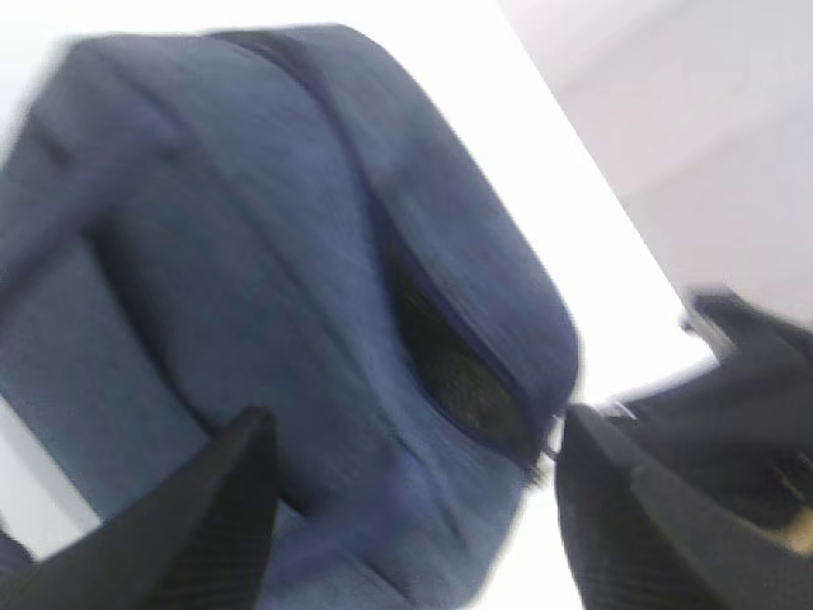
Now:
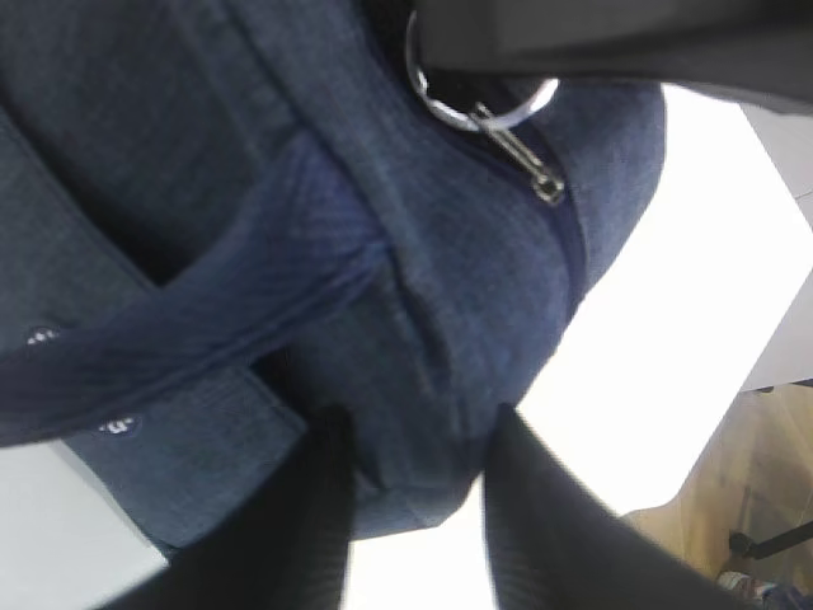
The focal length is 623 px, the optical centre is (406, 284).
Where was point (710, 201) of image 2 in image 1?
[629, 348]
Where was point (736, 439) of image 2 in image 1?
hidden
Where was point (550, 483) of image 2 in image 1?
on the gripper
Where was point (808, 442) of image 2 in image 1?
hidden
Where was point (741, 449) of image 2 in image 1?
hidden
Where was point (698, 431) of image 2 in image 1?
hidden
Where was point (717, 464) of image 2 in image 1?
hidden
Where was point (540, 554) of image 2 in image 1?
on the gripper
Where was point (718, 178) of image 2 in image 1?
[634, 328]
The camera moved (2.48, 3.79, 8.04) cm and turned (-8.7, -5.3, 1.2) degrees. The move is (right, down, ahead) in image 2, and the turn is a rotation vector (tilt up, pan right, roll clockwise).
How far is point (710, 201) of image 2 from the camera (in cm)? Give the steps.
Match in image 1: (629, 348)
Lens distortion: small
Without the rotation = (629, 348) rotated by (8.7, 5.3, -1.2) degrees = (696, 248)
Shift in y = 248 − 201 = 47 px
Pixels from centre = 248 − 284 = -36 px
Depth = (focal length × move down − pixels from centre × move ahead) ÷ shift = (623 × 3.79 − (-36) × 8.04) ÷ 47 = (2361.17 − (-289.44)) ÷ 47 = 2650.61 ÷ 47 = 56.4 cm
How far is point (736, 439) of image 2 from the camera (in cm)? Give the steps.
Match in image 1: hidden, so can't triangulate
Depth ≈ 198.3 cm
